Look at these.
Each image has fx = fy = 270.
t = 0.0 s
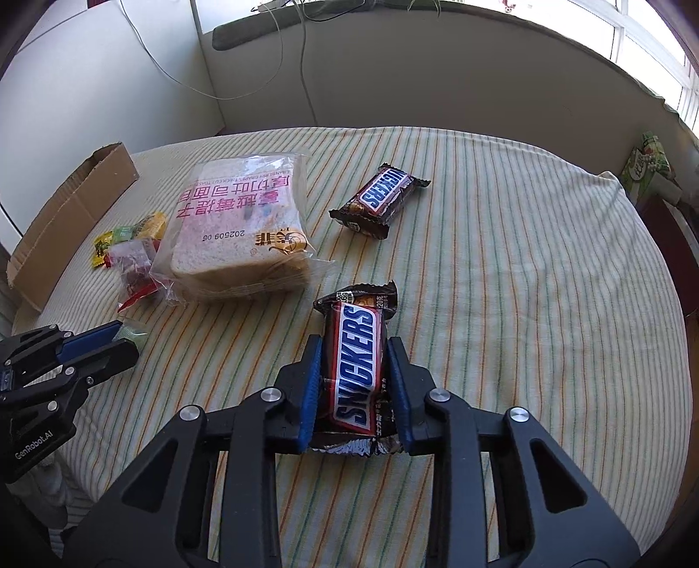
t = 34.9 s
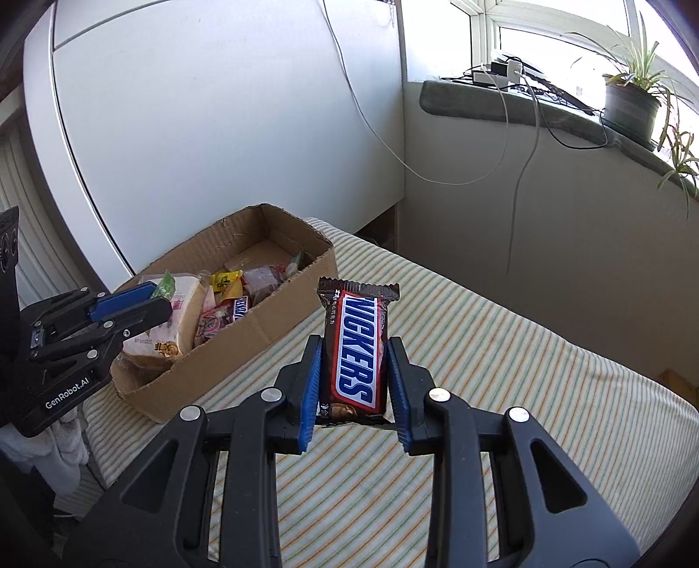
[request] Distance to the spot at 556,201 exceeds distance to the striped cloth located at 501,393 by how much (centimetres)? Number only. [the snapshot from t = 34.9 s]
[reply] 20.7
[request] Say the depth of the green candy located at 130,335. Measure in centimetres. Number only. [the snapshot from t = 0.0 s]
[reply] 12.2
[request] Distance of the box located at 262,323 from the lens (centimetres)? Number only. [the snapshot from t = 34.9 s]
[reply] 22.2
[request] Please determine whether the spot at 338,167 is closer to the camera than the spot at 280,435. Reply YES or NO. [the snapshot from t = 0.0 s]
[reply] NO
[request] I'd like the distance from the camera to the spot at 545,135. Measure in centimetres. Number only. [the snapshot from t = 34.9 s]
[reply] 34.4
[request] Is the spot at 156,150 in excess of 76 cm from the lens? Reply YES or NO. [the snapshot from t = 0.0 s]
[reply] NO
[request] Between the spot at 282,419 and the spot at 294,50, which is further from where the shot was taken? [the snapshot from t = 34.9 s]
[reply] spot at 294,50
